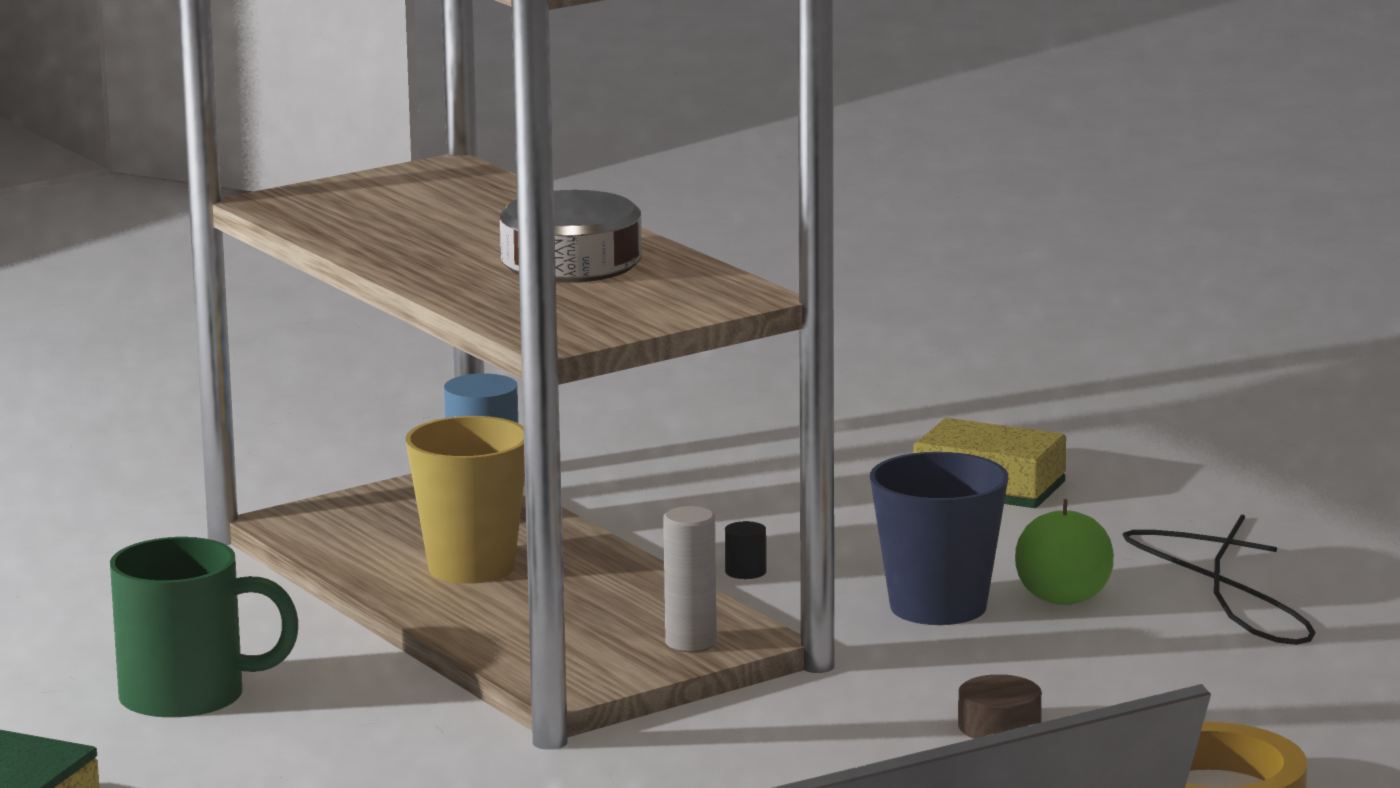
(1) what is distance of the cylinder seen at (745, 550) to the camera
Round it.
Solution: That's 2.6 metres.
(2) How far into the scene is the spot at pixel (1157, 113), counting from the camera? Round it.
Solution: Around 3.7 metres.
(3) Find the distance between the cup seen at (468, 495) and the camera. Round it.
Solution: Looks like 2.5 metres.
(4) From the camera, how far is the spot at pixel (180, 197)? Round it.
Solution: 3.4 metres.
